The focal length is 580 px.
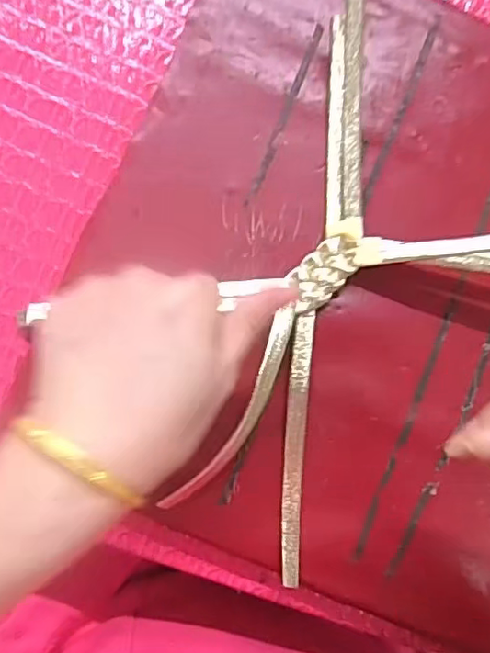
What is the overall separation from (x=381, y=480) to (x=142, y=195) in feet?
0.634

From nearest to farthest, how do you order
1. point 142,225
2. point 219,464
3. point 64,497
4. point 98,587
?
point 64,497
point 219,464
point 142,225
point 98,587

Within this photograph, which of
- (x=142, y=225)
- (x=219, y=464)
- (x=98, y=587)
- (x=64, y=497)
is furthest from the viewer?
(x=98, y=587)

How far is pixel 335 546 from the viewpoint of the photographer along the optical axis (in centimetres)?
29.0

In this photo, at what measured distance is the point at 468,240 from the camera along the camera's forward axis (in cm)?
28.0

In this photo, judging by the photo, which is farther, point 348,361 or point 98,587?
point 98,587

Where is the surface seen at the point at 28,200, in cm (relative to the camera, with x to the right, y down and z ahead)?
(-11.6, -6.6, 31.4)

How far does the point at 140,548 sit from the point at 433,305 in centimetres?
20.6

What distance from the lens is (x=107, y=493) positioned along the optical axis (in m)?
0.190

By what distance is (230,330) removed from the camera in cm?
22.3

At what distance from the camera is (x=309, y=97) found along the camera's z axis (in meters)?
0.310

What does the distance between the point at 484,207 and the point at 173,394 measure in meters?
0.208

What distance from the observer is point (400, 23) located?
12.42 inches

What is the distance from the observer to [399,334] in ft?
1.010

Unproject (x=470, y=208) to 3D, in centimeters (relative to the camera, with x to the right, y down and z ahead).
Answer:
(11.8, -6.0, 31.2)

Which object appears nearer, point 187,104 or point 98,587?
point 187,104

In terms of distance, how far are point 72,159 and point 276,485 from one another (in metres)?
0.205

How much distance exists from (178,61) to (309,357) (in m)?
0.165

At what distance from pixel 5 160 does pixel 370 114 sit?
19.4cm

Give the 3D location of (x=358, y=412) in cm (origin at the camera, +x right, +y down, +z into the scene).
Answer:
(6.0, 4.7, 30.1)

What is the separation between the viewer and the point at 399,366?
1.000ft

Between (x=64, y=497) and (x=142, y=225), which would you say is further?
(x=142, y=225)

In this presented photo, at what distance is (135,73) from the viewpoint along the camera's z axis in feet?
1.056
